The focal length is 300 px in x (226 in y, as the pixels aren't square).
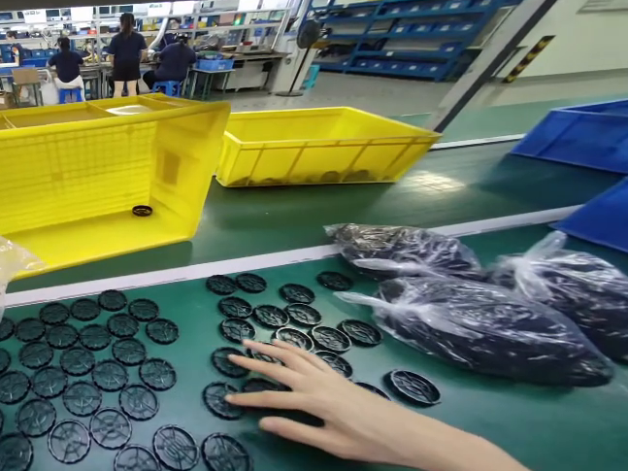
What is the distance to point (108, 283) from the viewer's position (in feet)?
1.50

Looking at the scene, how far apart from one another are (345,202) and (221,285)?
60.5 centimetres

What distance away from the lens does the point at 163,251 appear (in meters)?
0.61

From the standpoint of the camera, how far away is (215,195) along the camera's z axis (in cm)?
86.8

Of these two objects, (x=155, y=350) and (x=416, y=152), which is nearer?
(x=155, y=350)

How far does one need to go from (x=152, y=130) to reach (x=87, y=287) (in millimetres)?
415

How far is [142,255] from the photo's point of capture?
57.5 cm

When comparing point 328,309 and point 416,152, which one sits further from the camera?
point 416,152

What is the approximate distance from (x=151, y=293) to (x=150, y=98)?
44.2 cm

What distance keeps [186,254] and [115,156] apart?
302 millimetres

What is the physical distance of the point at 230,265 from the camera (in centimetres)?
62.0

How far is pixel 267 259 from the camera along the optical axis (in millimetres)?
685

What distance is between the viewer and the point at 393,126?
120.7cm

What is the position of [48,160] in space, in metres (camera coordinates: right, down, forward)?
(-0.389, -0.181, 0.425)

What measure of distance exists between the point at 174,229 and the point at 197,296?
20.3cm

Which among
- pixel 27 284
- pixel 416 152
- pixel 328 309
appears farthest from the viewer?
pixel 416 152

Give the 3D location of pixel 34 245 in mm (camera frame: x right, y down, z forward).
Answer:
(-461, 40, 468)

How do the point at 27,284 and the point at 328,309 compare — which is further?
the point at 328,309

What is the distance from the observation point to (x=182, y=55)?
12.047 ft

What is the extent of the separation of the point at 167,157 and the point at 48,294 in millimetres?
409

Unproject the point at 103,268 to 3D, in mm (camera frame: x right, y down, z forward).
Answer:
(-317, 93, 514)

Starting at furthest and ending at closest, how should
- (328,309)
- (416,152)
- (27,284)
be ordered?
(416,152) → (328,309) → (27,284)

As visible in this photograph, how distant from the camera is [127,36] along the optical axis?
2937 millimetres
